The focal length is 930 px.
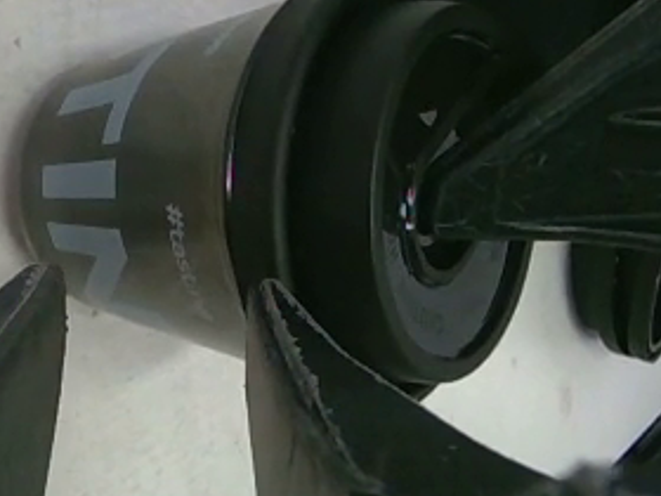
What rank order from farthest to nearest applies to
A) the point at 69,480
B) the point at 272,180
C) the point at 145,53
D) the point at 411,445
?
the point at 69,480
the point at 145,53
the point at 272,180
the point at 411,445

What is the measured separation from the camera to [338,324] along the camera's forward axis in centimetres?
16.1

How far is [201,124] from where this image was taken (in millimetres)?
163

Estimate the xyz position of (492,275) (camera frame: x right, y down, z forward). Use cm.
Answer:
(3.2, 0.5, 19.8)

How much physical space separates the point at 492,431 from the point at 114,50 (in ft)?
0.820

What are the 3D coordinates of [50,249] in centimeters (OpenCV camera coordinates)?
(-6.6, 0.0, 21.3)

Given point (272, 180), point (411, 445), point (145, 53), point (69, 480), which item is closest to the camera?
point (411, 445)

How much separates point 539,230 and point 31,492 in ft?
0.344

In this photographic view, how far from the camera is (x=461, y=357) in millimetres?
184

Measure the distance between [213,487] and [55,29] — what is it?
146 mm

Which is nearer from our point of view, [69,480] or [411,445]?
[411,445]

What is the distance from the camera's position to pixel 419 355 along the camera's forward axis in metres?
0.170

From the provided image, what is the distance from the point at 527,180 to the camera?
0.574 ft

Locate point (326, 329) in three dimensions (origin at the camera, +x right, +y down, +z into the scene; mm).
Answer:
(-1, 14, 162)

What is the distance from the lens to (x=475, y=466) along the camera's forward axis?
7.9 centimetres

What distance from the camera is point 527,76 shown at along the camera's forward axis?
19.1cm

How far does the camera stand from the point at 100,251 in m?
0.194

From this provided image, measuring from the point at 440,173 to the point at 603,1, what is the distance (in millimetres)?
81

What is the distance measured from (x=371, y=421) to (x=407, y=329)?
0.078m

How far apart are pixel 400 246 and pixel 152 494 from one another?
5.43 inches

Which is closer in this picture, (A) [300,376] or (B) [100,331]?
(A) [300,376]

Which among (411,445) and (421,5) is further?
(421,5)

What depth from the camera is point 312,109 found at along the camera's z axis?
15.8 cm
